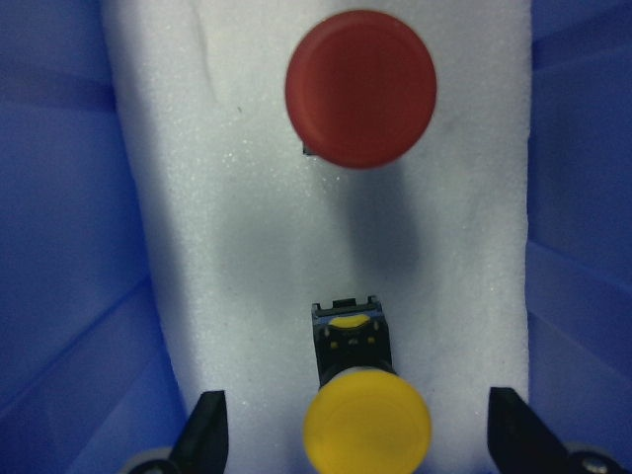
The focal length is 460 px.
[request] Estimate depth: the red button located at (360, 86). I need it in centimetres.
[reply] 11.4
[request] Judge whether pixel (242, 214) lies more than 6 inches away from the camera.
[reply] Yes
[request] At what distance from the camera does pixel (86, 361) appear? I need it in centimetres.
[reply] 15.0
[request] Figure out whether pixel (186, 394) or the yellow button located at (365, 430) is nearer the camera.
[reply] yellow button located at (365, 430)
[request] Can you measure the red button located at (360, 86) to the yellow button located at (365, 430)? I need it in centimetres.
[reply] 9.5
